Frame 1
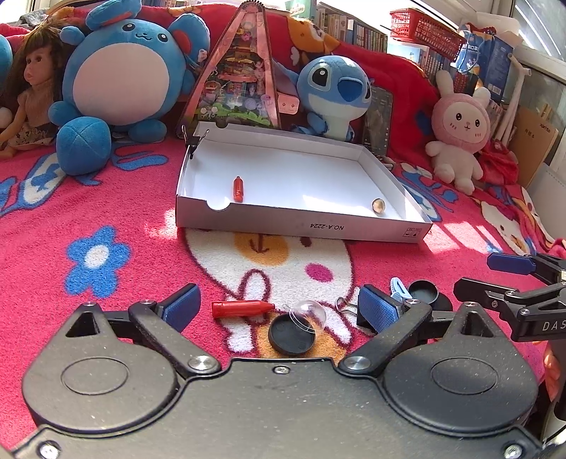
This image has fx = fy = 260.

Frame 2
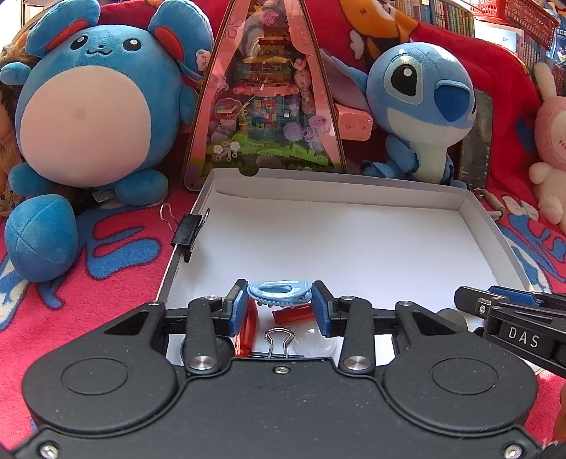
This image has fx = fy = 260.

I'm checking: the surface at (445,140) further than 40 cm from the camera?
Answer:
No
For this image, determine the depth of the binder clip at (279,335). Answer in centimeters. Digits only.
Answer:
16.2
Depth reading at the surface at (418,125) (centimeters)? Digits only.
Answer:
23.4
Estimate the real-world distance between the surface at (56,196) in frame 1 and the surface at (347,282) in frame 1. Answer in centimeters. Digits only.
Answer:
33.1
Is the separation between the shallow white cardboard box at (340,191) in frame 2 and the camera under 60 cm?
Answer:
Yes
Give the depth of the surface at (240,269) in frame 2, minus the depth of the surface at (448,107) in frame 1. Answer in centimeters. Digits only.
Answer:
-30.7
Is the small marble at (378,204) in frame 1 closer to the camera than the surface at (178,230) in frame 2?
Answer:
No
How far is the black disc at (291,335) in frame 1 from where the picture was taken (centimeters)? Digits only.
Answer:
17.9
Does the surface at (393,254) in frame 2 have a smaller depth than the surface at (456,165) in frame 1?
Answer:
Yes
